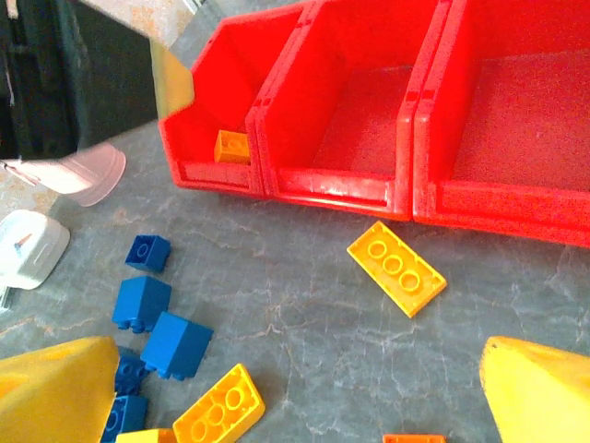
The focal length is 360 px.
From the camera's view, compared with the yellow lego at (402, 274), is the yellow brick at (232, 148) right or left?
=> left
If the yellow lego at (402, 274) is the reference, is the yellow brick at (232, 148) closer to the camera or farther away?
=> farther
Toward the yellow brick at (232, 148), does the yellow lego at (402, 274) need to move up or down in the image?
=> up
